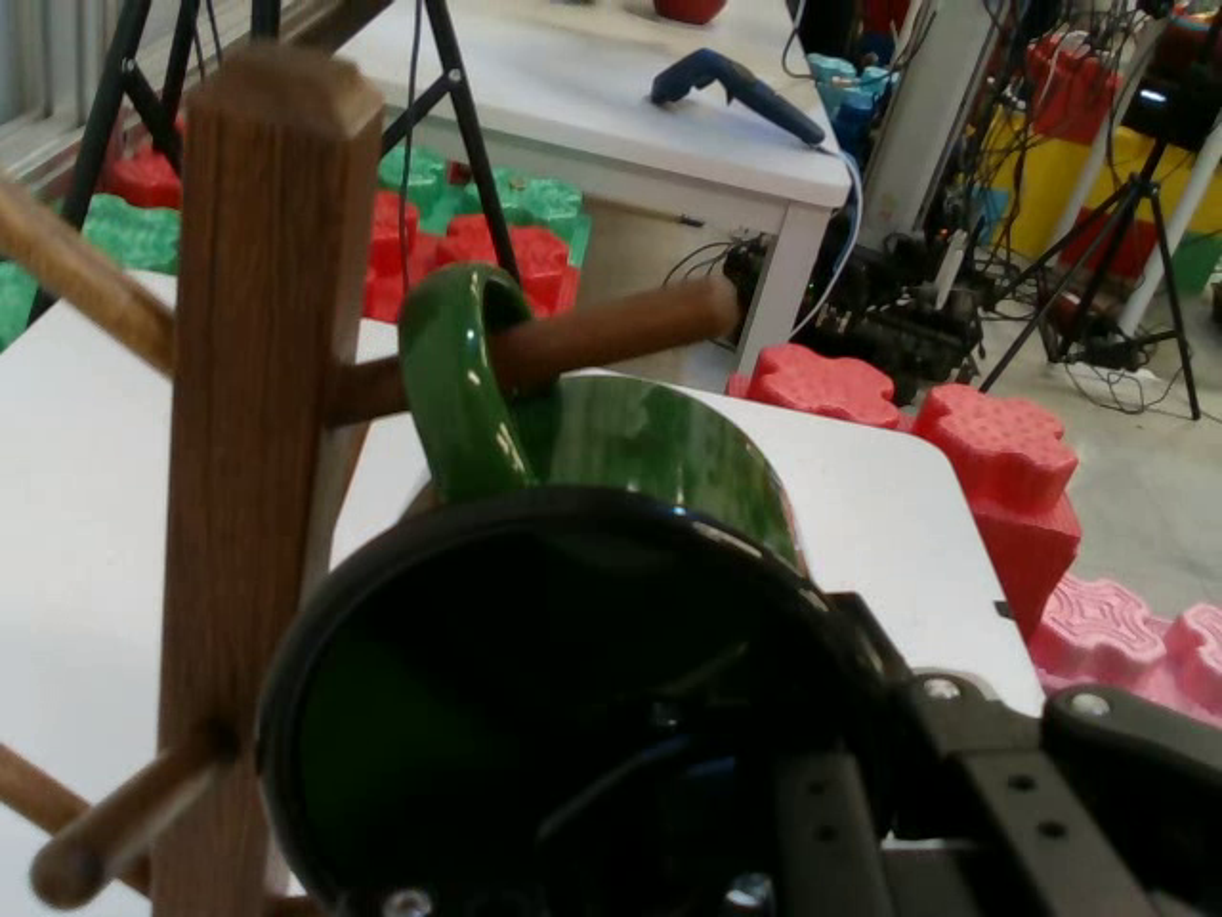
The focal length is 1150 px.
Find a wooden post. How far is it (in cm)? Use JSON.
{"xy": [287, 123], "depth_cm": 15.1}
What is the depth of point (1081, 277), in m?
2.708
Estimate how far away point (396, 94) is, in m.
1.281
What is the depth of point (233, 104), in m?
0.151
